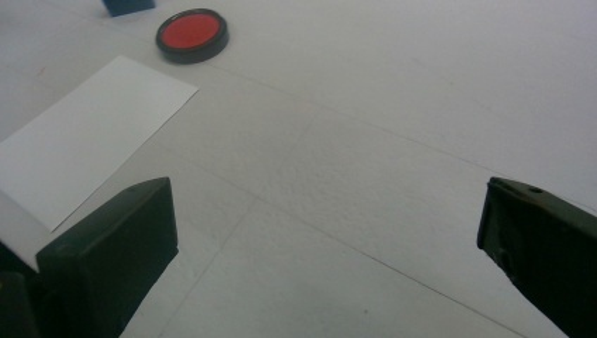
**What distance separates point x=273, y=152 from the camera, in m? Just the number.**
0.223

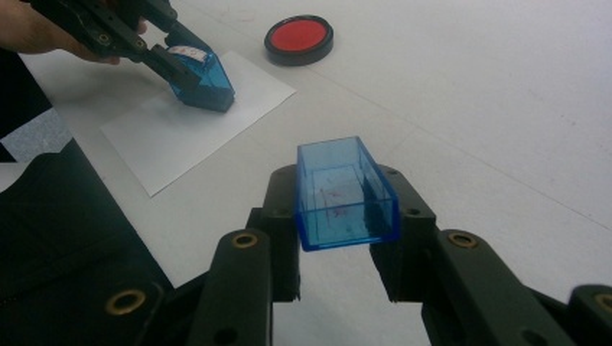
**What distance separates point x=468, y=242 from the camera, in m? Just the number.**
0.071

